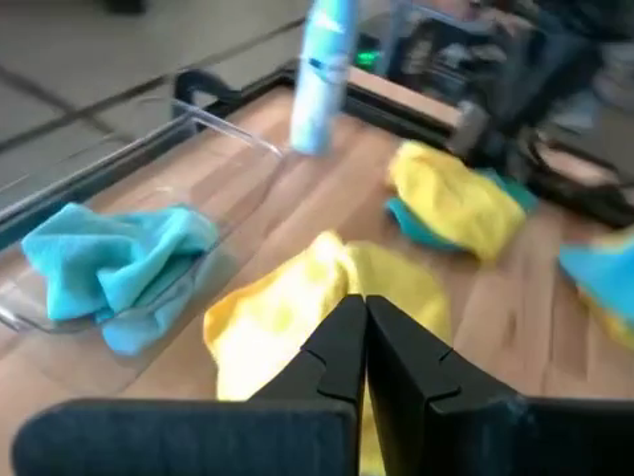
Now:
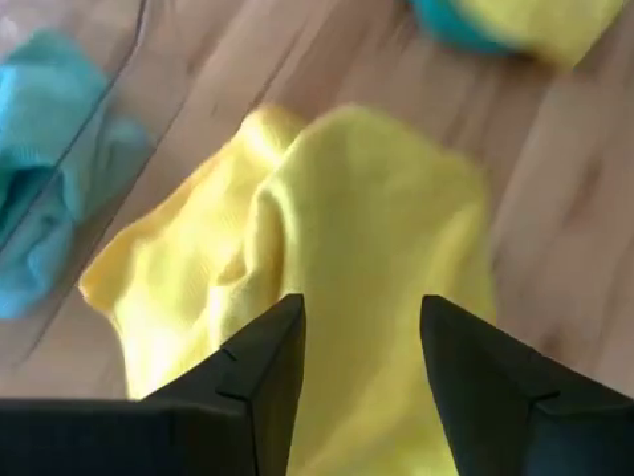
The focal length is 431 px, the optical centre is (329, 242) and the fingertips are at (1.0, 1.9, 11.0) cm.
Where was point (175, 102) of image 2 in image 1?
[254, 249]
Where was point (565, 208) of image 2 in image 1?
[500, 340]
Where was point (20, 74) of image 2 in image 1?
[187, 210]
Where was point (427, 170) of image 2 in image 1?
[412, 281]
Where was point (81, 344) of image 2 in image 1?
[169, 377]
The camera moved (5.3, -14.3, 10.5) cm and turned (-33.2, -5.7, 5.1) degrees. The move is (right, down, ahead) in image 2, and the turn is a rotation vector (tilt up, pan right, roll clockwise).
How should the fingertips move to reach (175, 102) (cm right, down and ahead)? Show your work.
In image 1: (254, 249)
Lens distortion: small
Without the rotation = (254, 249) rotated by (33.2, 5.7, -5.1) degrees = (278, -22)
Parallax in y = -22 - 102 = -124 px
Pixels from centre = -22 - 242 = -264 px
Depth = (focal length * move down - pixels from centre * move ahead) / parallax = (431 * (-14.3) - (-264) * 10.5) / (-124) = (-6163.3 - (-2772)) / (-124) = -3391.3 / (-124) = 27.3 cm
Right of the camera = (x - centre x) * depth / focal length = (175 - 329) * 27.3 / 431 = -9.8 cm
Down from the camera = (y - centre y) * depth / focal length = (102 - 242) * 27.3 / 431 = -8.9 cm
Offset = (right, down, depth) - fingertips = (-9.8, -8.9, 27.3) - (1.0, 1.9, 11.0) = (-10.8, -10.8, 16.3) cm
Between the fingers? no
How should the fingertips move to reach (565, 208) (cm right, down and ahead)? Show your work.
In image 1: (500, 340)
Lens distortion: small
Without the rotation = (500, 340) rotated by (33.2, 5.7, -5.1) degrees = (560, 60)
Parallax in y = 60 - 208 = -148 px
Pixels from centre = 60 - 242 = -182 px
Depth = (focal length * move down - pixels from centre * move ahead) / parallax = (431 * (-14.3) - (-182) * 10.5) / (-148) = (-6163.3 - (-1911)) / (-148) = -4252.3 / (-148) = 28.7 cm
Right of the camera ~ 15.9 cm
Down from the camera ~ -2.3 cm
Offset = (right, down, depth) - fingertips = (15.9, -2.3, 28.7) - (1.0, 1.9, 11.0) = (14.9, -4.2, 17.7) cm
Between the fingers? no
